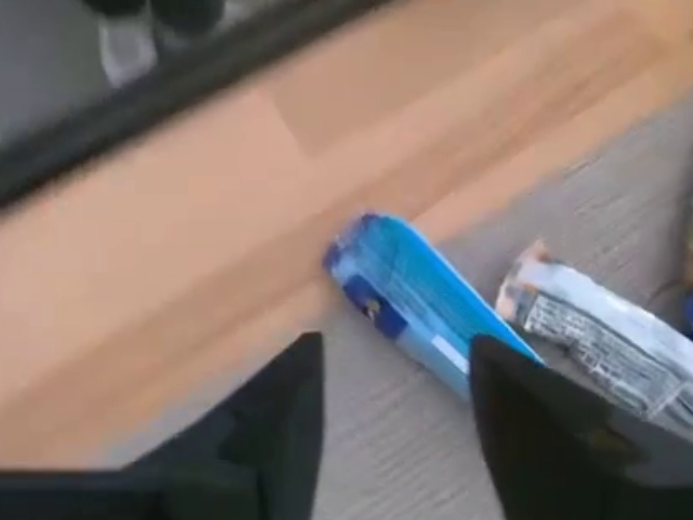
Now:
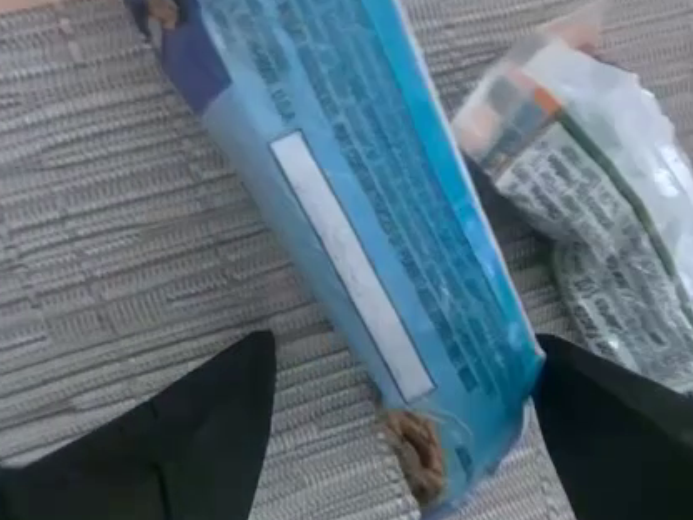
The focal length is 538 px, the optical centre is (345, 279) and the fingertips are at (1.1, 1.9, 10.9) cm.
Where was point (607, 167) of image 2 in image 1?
[569, 305]
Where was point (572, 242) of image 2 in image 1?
[572, 342]
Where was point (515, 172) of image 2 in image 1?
[531, 320]
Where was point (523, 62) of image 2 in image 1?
[515, 276]
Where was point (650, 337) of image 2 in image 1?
[639, 375]
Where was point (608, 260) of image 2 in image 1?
[592, 344]
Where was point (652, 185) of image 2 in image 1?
[594, 307]
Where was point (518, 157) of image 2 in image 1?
[530, 313]
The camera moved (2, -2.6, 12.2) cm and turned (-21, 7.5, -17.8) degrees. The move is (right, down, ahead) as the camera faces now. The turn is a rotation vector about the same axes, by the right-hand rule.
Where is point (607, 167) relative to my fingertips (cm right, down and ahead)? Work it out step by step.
Match in image 1: (569, 305)
Lens distortion: small
Without the rotation = (569, 305) rotated by (21, -7.5, 17.8) degrees = (508, 166)
Parallax in x = 508 - 607 = -99 px
Pixels from centre = 508 - 345 = 163 px
Depth = (focal length × move right - pixels from centre × move ahead) / parallax = (538 × 2 - 163 × 12.2) / (-99) = (1076 - 1988.6) / (-99) = -912.6 / (-99) = 9.2 cm
Right of the camera = (x - centre x) × depth / focal length = (607 - 345) × 9.2 / 538 = 4.5 cm
Down from the camera = (y - centre y) × depth / focal length = (167 - 279) × 9.2 / 538 = -1.9 cm
From the fingertips = (right, down, depth) - fingertips = (4.5, -1.9, 9.2) - (1.1, 1.9, 10.9) = (3.4, -3.8, -1.7) cm
Would closing now pinch that exact spot? no
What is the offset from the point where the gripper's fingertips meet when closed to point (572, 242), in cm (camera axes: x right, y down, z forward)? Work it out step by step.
Match in image 1: (572, 342)
Lens distortion: small
Without the rotation = (572, 342) rotated by (21, -7.5, 17.8) degrees = (495, 201)
Parallax in x = 495 - 572 = -77 px
Pixels from centre = 495 - 345 = 150 px
Depth = (focal length × move right - pixels from centre × move ahead) / parallax = (538 × 2 - 150 × 12.2) / (-77) = (1076 - 1830) / (-77) = -754 / (-77) = 9.8 cm
Right of the camera = (x - centre x) × depth / focal length = (572 - 345) × 9.8 / 538 = 4.1 cm
Down from the camera = (y - centre y) × depth / focal length = (242 - 279) × 9.8 / 538 = -0.7 cm
From the fingertips = (right, down, depth) - fingertips = (4.1, -0.7, 9.8) - (1.1, 1.9, 10.9) = (3.0, -2.6, -1.1) cm
Would closing now pinch that exact spot? no
